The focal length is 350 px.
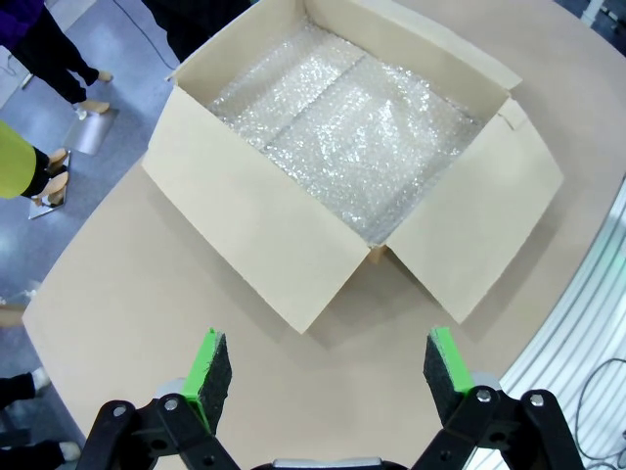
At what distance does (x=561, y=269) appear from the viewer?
39.1 centimetres

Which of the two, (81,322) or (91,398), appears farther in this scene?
(81,322)

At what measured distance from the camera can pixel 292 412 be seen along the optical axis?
1.313 ft

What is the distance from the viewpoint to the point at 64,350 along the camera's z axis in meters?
0.462

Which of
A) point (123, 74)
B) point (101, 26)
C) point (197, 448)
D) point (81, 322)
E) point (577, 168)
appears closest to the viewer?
point (197, 448)

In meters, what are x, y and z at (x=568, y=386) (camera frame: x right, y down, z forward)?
(0.338, 0.193, 0.353)

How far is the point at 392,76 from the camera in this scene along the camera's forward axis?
1.561 ft

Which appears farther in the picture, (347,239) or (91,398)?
(91,398)

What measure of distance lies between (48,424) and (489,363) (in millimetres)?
2125

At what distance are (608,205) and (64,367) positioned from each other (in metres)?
0.892

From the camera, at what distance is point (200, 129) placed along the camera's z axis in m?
0.408

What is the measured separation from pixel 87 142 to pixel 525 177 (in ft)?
6.920

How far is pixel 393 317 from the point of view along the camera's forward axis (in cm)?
41.2

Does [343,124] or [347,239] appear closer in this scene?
[347,239]

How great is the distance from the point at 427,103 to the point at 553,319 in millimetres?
342

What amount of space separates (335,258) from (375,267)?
0.317 ft

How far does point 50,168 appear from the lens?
1660 mm

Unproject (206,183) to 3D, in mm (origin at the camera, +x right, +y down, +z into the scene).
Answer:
(-128, -68, 412)

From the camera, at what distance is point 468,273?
35.1 centimetres

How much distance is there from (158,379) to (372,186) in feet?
1.270

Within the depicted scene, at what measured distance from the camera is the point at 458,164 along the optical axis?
341 mm

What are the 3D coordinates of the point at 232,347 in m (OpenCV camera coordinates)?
(-0.102, 0.135, 0.429)

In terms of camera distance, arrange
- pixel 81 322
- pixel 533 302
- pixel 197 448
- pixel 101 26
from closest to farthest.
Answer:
pixel 197 448 < pixel 533 302 < pixel 81 322 < pixel 101 26
